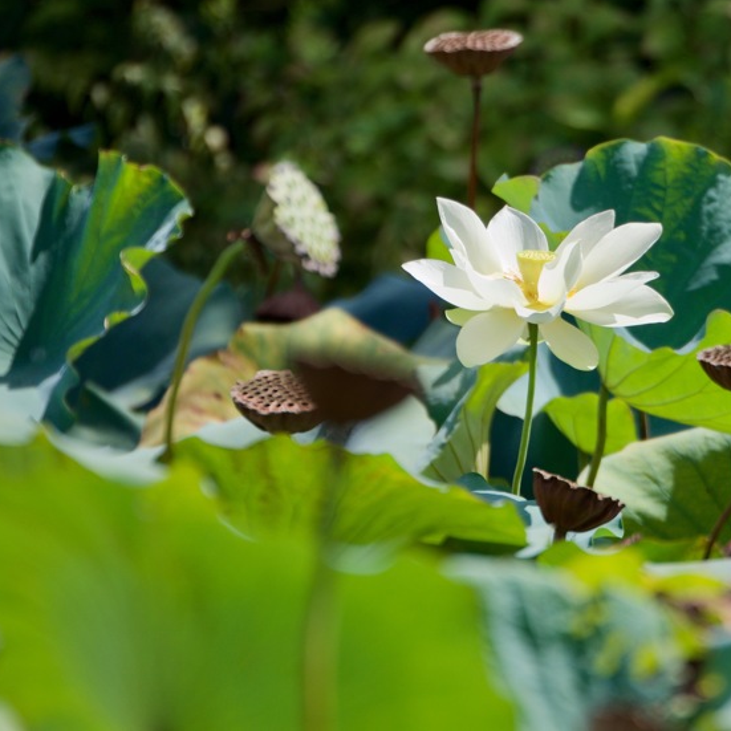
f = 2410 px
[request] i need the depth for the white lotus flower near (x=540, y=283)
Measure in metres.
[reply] 2.317 m
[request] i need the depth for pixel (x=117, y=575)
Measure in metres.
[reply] 1.577 m
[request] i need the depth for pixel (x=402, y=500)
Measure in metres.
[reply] 2.042 m
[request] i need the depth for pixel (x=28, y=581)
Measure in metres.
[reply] 1.567 m
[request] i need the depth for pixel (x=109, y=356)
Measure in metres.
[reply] 2.913 m
